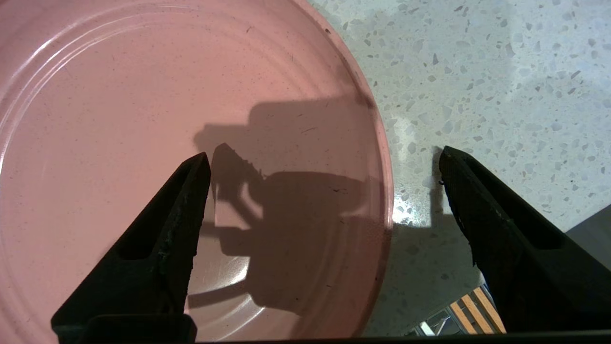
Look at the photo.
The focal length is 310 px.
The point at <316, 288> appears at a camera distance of 14 centimetres.
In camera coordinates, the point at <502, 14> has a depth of 14 centimetres.
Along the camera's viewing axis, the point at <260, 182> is 15 centimetres out.
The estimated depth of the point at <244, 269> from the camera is 14 centimetres.
